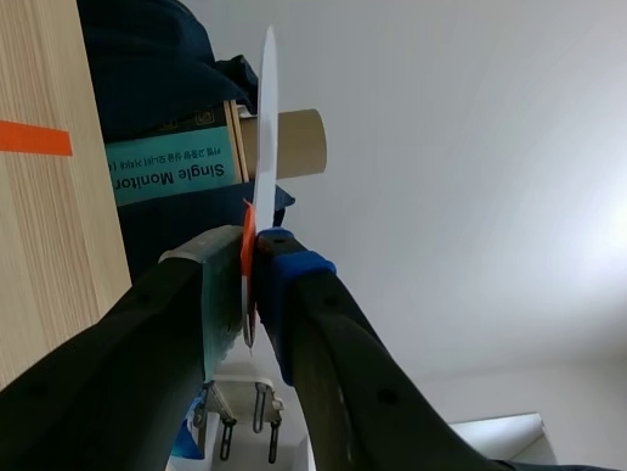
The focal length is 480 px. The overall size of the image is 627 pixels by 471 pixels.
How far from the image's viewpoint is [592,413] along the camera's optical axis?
2.292 meters

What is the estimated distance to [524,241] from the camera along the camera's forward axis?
1548 millimetres

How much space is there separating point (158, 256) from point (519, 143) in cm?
102.0

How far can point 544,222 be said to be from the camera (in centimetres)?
147.6

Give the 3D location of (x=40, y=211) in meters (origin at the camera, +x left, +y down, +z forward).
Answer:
(0.188, -0.017, 0.318)

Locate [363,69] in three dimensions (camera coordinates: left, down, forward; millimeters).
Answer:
(-107, -353, 1017)

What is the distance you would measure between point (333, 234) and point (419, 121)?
0.458 m

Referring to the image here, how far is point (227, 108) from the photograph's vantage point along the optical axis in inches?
20.30

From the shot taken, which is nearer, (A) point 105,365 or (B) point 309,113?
(A) point 105,365

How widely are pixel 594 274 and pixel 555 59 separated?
0.998m

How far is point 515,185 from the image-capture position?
4.377 feet

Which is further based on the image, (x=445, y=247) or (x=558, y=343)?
(x=558, y=343)

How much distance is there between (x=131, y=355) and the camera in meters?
0.074

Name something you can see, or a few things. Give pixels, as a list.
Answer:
- paddle (269, 127)

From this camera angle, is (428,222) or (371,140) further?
(428,222)

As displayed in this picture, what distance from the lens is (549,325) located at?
2.032m

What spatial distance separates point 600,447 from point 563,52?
1.978m

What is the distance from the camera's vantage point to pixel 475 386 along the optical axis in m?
2.451
